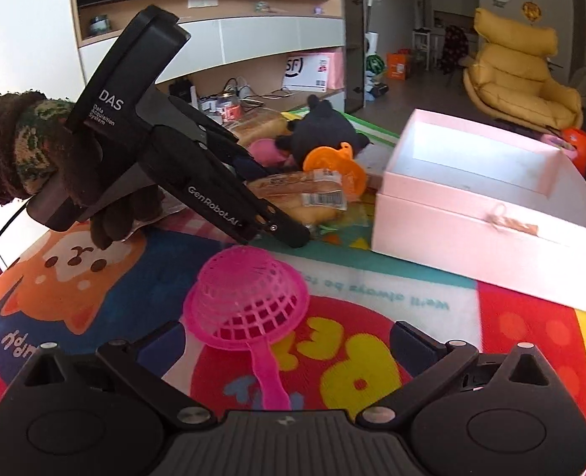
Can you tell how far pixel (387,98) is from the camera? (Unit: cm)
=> 268.9 centimeters
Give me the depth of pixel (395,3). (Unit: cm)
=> 329.9 centimeters
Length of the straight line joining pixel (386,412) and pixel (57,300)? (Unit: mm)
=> 262 millimeters
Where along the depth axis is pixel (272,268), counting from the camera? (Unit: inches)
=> 7.8 inches
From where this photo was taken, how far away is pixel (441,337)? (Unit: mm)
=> 172 millimeters
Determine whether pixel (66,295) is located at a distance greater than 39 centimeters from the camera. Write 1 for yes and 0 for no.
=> 0
